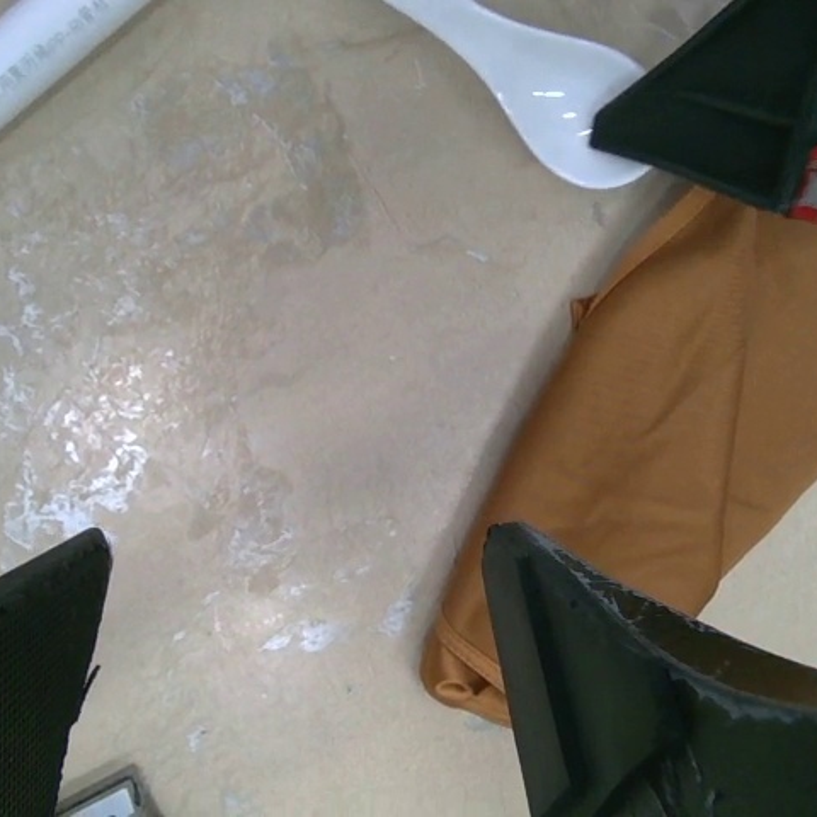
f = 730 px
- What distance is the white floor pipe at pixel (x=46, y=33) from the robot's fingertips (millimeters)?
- approx 198 millimeters
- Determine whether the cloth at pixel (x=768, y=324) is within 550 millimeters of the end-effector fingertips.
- Yes.
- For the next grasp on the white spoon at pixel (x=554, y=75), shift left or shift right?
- I'd say right.
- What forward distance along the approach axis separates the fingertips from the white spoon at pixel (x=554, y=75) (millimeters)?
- It's 176 millimeters.
